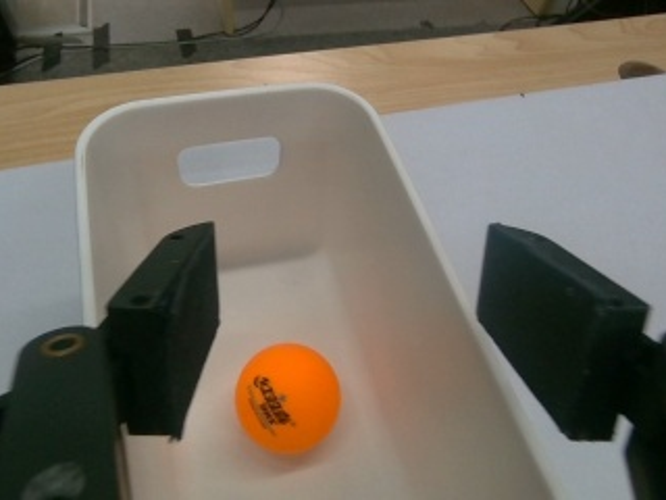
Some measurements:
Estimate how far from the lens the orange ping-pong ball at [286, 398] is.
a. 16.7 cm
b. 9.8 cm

a. 16.7 cm

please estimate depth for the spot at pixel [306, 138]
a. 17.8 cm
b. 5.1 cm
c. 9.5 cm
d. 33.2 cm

a. 17.8 cm

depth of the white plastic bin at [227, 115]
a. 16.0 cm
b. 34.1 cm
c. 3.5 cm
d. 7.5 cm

a. 16.0 cm

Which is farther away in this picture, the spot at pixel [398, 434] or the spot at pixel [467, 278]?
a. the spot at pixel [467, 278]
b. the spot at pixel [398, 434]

a. the spot at pixel [467, 278]

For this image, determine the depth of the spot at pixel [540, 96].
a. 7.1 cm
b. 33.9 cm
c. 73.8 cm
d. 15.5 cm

b. 33.9 cm

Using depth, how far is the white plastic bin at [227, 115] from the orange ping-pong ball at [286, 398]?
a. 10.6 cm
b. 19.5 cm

a. 10.6 cm

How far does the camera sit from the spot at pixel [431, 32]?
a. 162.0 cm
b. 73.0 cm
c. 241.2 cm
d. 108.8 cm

a. 162.0 cm

